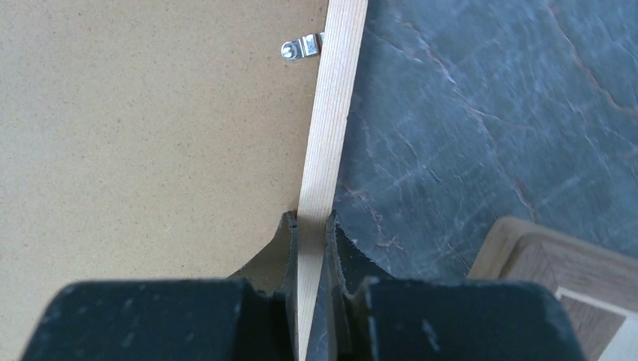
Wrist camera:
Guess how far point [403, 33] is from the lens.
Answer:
The camera is 14.2 centimetres from point [403, 33].
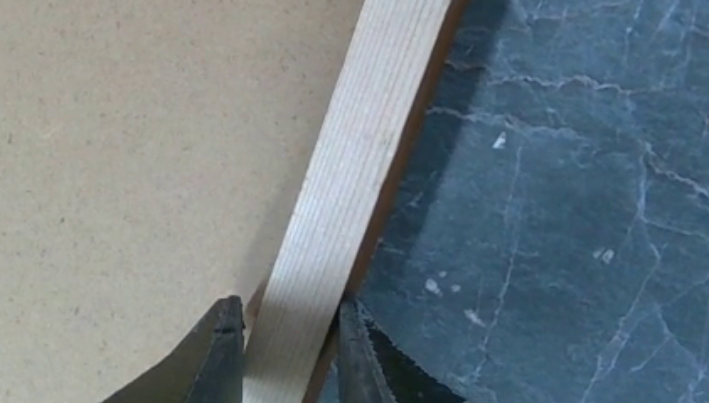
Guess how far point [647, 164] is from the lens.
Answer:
The camera is 14.4 centimetres from point [647, 164].
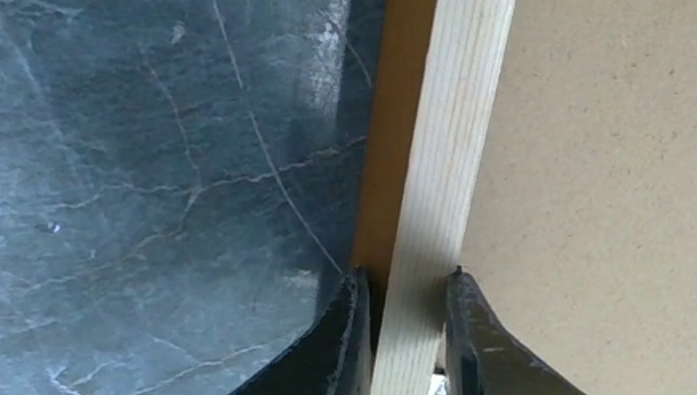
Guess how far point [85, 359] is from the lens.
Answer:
The camera is 14.6 centimetres from point [85, 359].
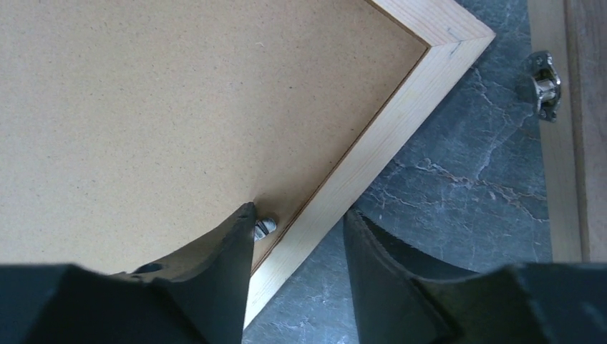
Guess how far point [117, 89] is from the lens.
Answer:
The camera is 15.1 centimetres from point [117, 89].
